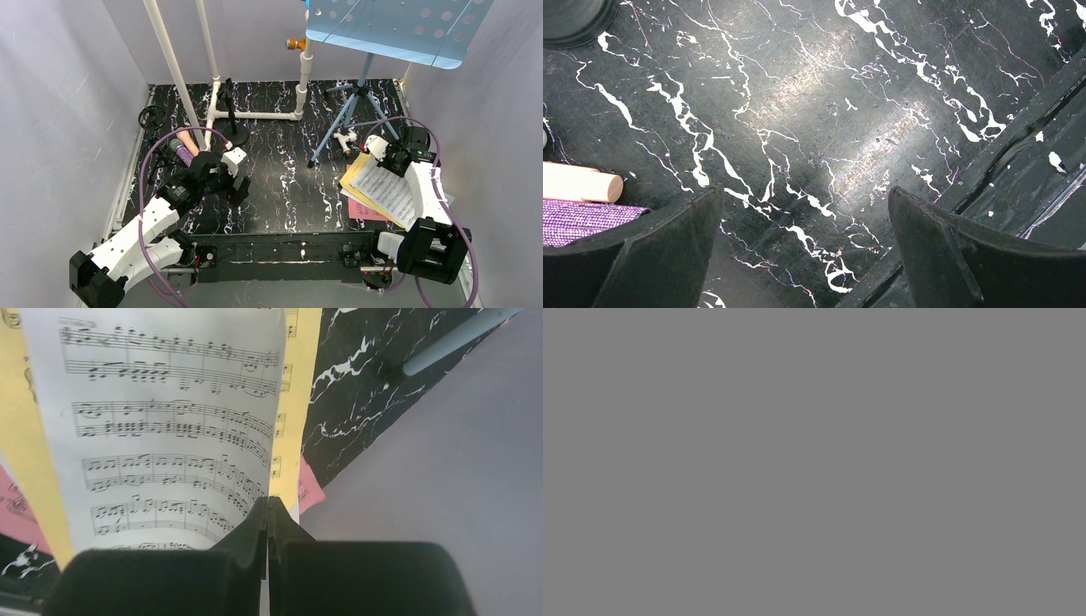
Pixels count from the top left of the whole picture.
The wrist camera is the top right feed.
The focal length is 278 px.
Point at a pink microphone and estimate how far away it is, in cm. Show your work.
Location: (578, 183)
Opposite edges: (580, 200), (584, 167)
Apparent size = √((584 - 580)² + (200 - 167)²) = 33 px
True size ≈ 2.9 cm
Depth = focal length × true size / apparent size = 278 × 2.9 / 33 = 24.4 cm
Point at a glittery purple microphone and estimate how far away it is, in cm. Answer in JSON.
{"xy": [582, 218], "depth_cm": 21.4}
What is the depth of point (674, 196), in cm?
26.3
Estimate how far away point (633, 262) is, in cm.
7.3
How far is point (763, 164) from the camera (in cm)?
26.9
